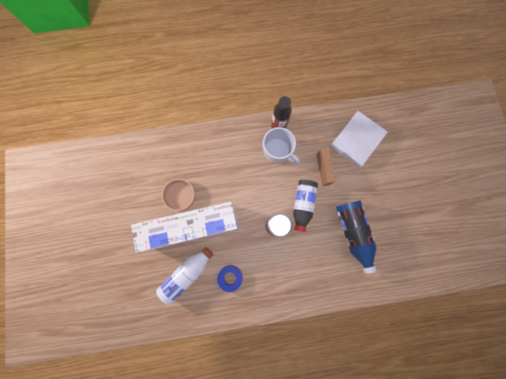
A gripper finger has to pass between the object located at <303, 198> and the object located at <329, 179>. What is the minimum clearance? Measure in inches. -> 0.7 inches
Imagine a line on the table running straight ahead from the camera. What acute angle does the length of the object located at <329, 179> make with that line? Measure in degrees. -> 9°
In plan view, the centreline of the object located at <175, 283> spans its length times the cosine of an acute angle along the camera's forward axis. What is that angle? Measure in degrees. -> 43°
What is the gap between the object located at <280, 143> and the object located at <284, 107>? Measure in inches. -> 0.5 inches
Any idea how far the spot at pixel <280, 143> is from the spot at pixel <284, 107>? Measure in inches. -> 5.4 inches
